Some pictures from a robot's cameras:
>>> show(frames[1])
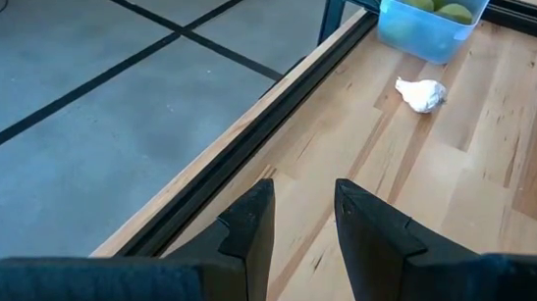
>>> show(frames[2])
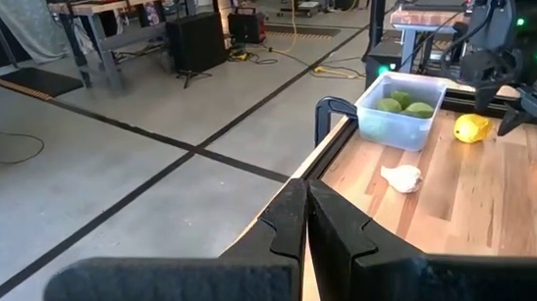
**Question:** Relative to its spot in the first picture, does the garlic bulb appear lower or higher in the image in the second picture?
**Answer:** lower

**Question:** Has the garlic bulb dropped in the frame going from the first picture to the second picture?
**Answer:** yes

